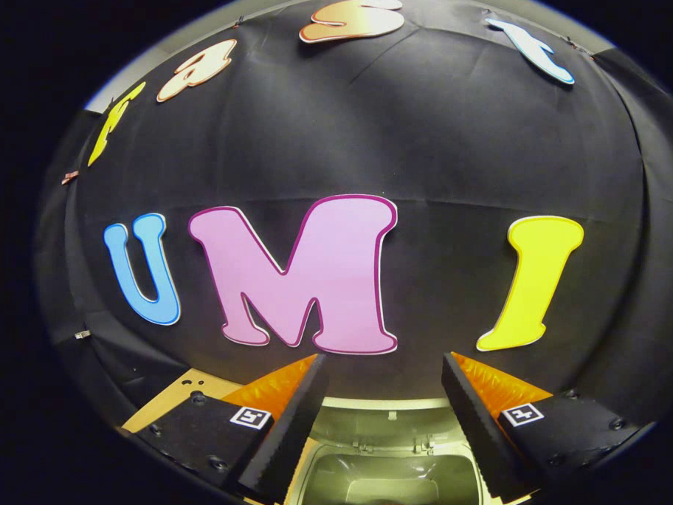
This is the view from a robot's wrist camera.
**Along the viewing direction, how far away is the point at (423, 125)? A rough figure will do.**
0.25 metres or so.

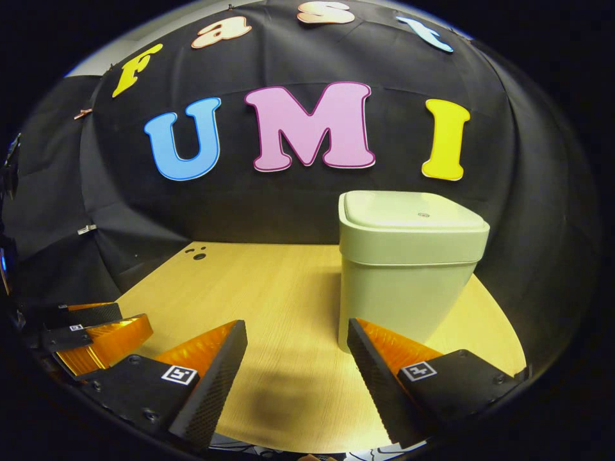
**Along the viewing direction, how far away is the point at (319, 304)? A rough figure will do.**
0.47 metres or so.

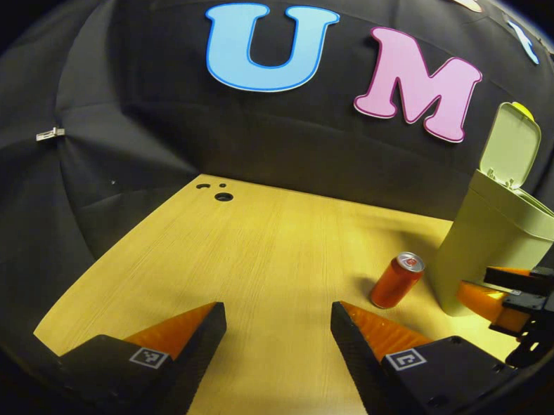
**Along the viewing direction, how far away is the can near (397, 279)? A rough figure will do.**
0.31 metres or so.

